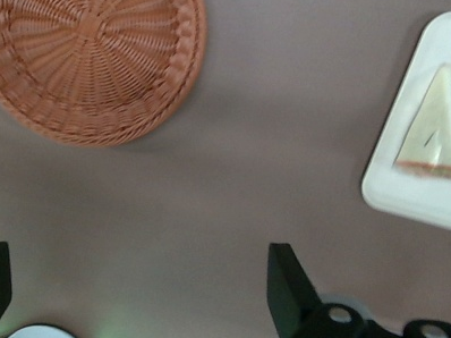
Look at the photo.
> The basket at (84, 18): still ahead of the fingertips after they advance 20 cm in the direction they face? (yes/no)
yes
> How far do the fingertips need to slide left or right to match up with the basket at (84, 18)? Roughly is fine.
left by 0.10 m
